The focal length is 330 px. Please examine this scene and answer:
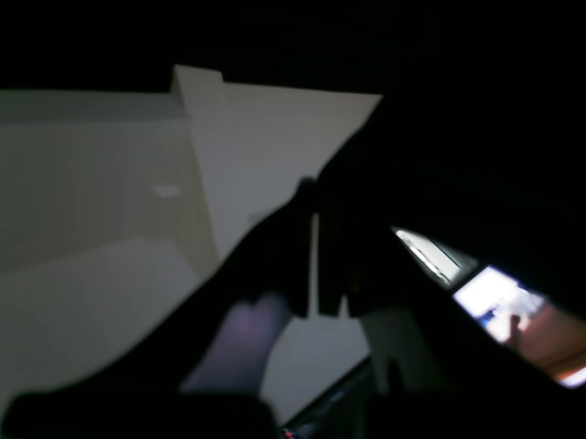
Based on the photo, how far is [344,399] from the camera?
794 millimetres

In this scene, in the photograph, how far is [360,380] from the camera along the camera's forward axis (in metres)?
0.777

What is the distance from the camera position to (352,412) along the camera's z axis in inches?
30.80

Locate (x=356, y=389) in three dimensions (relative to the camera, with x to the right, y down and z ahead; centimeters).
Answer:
(15.3, 41.0, 78.1)

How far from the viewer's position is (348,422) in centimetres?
78.3

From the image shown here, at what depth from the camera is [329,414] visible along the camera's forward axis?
2.653ft

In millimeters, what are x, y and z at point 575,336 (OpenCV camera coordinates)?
(508, 211, 542)

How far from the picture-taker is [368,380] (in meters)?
0.767

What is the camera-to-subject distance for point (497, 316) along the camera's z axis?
0.625 m

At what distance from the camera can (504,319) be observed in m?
0.616

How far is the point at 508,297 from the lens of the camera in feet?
2.022
